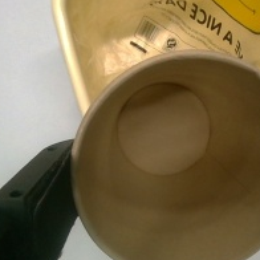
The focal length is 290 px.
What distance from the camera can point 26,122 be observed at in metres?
0.336

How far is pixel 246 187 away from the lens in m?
0.099

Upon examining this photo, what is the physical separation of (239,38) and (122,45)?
0.125 metres

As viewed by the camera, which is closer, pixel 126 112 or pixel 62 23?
pixel 126 112

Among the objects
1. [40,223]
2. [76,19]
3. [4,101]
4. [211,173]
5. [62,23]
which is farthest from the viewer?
[4,101]

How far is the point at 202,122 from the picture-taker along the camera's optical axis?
6.11 inches

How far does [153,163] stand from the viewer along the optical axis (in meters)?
0.160

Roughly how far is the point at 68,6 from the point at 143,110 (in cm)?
8.9

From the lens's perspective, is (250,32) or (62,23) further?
(250,32)

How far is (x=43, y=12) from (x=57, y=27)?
0.502ft

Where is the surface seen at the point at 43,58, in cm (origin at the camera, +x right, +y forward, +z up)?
(-9.3, 32.6, 7.7)

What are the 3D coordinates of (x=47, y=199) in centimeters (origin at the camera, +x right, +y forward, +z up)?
(-1.9, 7.0, -1.7)

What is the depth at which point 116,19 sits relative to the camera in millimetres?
296

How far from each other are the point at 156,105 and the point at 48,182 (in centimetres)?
9.2

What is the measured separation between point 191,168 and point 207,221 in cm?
5.7

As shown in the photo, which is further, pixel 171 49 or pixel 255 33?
pixel 171 49

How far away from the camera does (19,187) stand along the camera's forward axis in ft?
0.220

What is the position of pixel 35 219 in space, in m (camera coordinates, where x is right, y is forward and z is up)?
(-0.020, 0.064, -0.020)

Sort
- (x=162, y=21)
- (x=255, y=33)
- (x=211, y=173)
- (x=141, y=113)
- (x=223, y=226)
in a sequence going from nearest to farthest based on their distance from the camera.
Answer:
(x=223, y=226) < (x=211, y=173) < (x=141, y=113) < (x=255, y=33) < (x=162, y=21)

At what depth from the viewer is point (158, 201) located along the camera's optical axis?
121mm

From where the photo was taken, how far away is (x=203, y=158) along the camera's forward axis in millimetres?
156

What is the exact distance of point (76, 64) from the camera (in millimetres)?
189

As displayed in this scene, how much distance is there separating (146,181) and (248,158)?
5.5 cm
